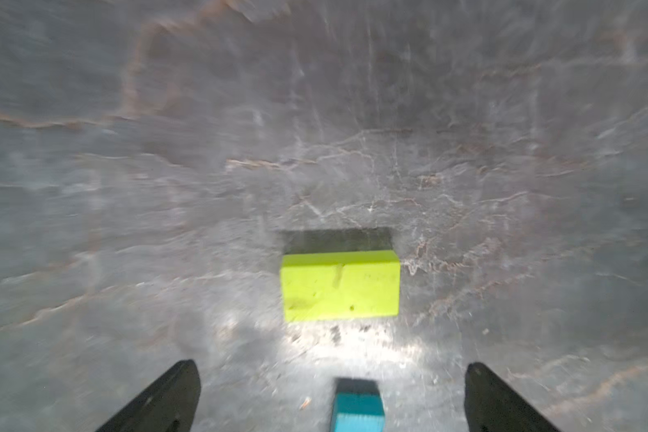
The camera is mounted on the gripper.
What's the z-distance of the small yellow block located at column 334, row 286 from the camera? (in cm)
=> 14cm
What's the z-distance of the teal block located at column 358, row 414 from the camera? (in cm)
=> 16cm
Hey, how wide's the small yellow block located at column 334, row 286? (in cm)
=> 3cm
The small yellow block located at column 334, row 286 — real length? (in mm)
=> 59mm
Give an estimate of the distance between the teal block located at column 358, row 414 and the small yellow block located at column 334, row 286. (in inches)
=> 3in
